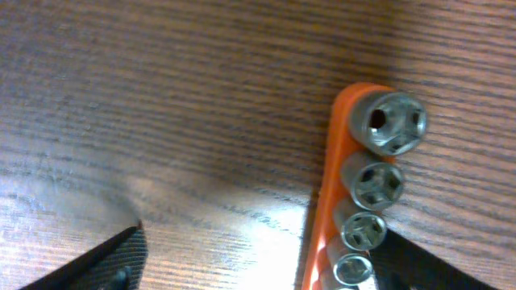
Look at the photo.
Would you say the orange socket rail seen at (343, 146) is less than 10 cm from the gripper's fingertips?
(A) Yes
(B) No
A
